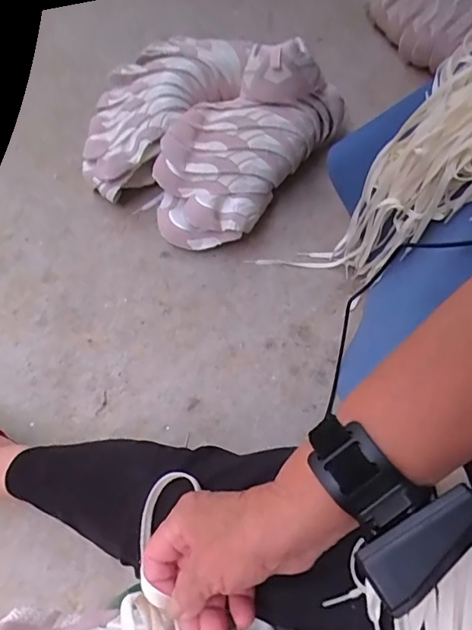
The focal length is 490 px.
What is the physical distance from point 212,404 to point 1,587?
359 mm

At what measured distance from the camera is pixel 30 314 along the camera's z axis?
0.809 m

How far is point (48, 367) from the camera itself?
76.8 centimetres

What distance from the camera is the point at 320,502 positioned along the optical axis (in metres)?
0.261

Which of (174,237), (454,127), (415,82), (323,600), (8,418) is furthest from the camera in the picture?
(415,82)

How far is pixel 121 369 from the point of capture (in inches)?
29.90

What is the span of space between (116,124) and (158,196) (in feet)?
0.449

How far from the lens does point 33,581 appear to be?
64.2cm

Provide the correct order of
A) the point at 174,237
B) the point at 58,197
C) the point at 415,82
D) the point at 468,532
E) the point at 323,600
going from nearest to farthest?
the point at 468,532 → the point at 323,600 → the point at 174,237 → the point at 58,197 → the point at 415,82

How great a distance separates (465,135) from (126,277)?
54.3cm

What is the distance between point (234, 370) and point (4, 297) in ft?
1.327

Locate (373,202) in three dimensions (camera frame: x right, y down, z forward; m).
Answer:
(0.190, -0.156, 0.682)

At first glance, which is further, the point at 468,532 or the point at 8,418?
the point at 8,418

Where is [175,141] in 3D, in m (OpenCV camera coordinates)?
(-0.097, -0.278, 0.791)

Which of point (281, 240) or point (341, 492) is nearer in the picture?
point (341, 492)

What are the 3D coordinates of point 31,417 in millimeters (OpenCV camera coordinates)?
(-302, 151, 728)

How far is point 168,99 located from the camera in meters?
0.830

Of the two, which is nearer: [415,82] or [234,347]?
[234,347]

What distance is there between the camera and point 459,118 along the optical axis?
0.527m

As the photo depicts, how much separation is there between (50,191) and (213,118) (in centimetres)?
34.0

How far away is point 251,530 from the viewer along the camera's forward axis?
0.891 ft

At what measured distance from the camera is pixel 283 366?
749 mm

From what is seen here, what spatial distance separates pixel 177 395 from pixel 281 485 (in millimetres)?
467
